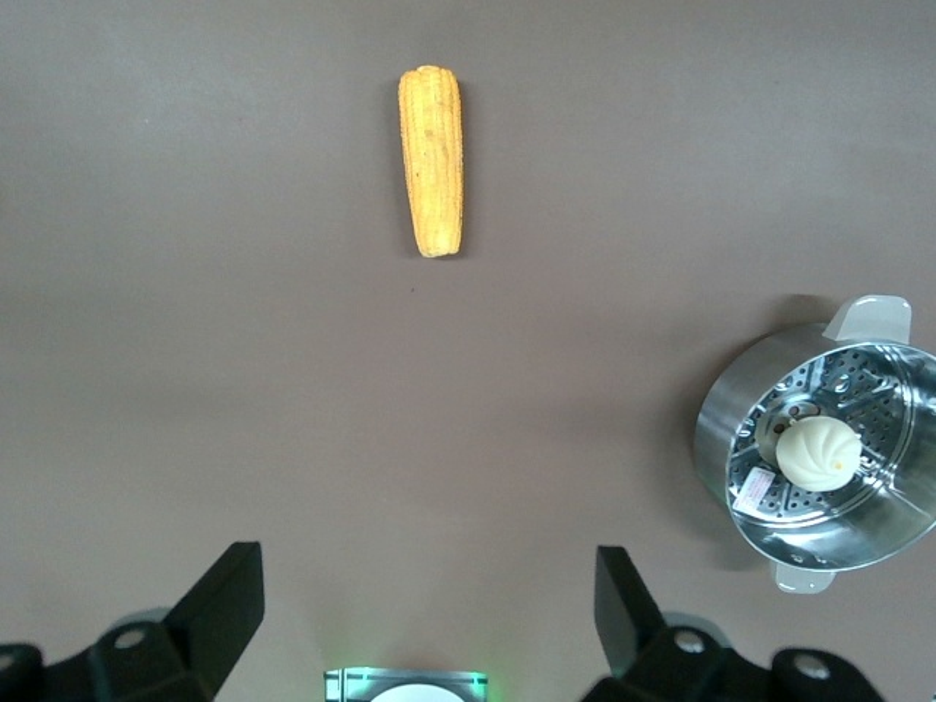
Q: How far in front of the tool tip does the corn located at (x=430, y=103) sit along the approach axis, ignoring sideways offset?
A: In the pointing direction, the distance still to close between the jaws and the corn located at (x=430, y=103) is 32.1 cm.
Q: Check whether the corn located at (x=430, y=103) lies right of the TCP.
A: no
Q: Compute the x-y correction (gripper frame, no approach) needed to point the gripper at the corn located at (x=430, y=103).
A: To center the corn located at (x=430, y=103) on the tool axis, the gripper moves 1.9 cm left and 22.7 cm up.
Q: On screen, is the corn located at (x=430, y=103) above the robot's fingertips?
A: Yes.
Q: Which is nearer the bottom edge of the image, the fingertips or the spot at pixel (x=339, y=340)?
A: The fingertips are closer to the bottom edge than the spot at pixel (x=339, y=340).
